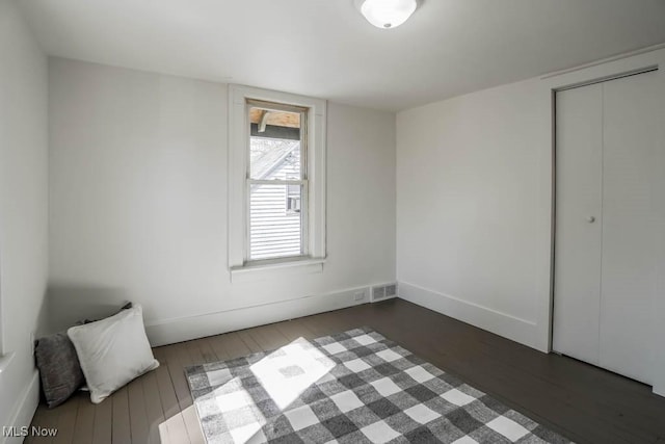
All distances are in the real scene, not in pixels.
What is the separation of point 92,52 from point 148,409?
2.56 meters

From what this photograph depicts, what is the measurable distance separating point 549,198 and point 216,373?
3.08 metres

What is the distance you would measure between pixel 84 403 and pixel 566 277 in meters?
3.73

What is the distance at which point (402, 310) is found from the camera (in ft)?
13.5

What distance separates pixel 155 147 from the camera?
305cm

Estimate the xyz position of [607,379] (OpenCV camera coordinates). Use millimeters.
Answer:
(2059, 1176, 2617)

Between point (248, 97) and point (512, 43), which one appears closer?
point (512, 43)

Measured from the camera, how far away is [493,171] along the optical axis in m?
3.44

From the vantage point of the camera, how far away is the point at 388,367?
9.05ft

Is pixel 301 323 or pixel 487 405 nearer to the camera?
pixel 487 405

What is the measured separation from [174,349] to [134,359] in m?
0.54

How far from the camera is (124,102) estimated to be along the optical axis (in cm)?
292

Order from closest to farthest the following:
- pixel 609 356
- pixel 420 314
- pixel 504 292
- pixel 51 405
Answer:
1. pixel 51 405
2. pixel 609 356
3. pixel 504 292
4. pixel 420 314

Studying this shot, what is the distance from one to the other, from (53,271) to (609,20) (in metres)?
4.16

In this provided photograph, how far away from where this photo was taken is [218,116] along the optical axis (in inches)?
130

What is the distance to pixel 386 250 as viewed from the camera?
4.52 meters

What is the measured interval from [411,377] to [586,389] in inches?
47.8

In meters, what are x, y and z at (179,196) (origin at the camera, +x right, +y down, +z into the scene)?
(-1.39, -0.24, 3.17)

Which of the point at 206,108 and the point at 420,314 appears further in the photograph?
the point at 420,314

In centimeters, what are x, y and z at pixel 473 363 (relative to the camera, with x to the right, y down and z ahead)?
(115, 115, 285)

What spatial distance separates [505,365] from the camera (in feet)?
9.23

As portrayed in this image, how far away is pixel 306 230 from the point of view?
157 inches

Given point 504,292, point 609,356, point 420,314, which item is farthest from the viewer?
point 420,314
